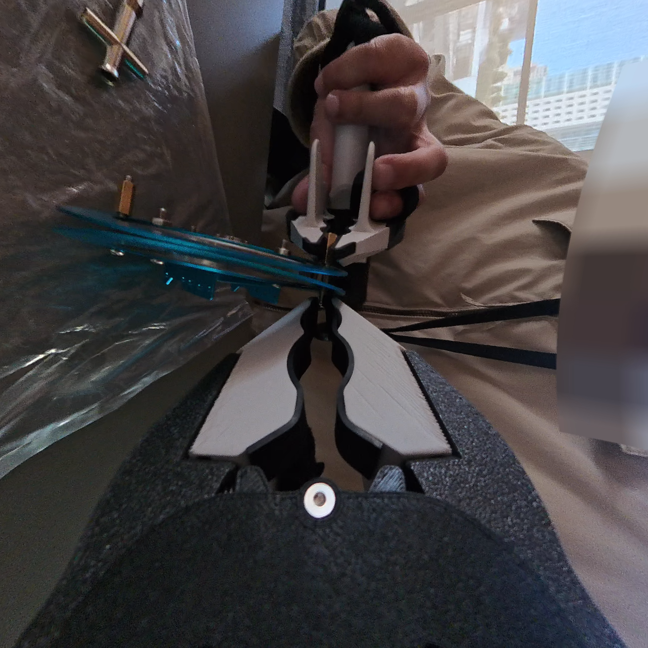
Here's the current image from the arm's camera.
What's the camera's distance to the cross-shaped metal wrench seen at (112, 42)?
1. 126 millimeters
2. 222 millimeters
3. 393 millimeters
1.
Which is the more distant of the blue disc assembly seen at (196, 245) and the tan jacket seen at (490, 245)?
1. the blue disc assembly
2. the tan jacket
2.
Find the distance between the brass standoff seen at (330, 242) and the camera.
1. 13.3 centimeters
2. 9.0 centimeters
1.
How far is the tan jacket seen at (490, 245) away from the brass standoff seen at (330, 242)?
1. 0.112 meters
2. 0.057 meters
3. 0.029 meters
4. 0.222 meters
4.
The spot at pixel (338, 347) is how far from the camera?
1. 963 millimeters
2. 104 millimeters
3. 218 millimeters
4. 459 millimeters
2.
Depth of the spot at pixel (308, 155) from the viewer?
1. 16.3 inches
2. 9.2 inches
1.
